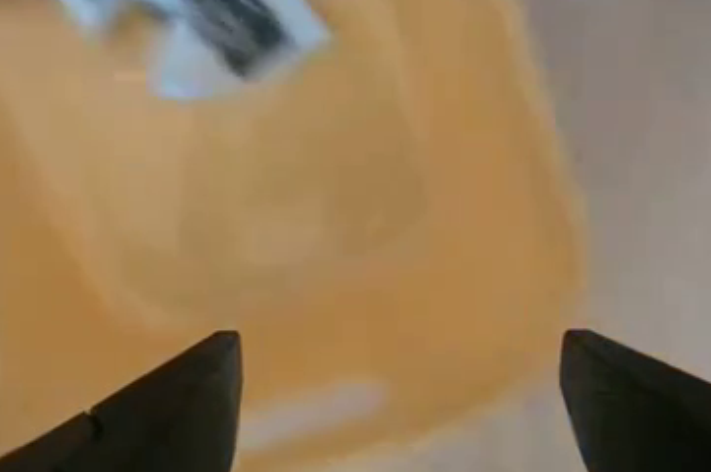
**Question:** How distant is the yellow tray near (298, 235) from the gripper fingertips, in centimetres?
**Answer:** ~9.1 centimetres

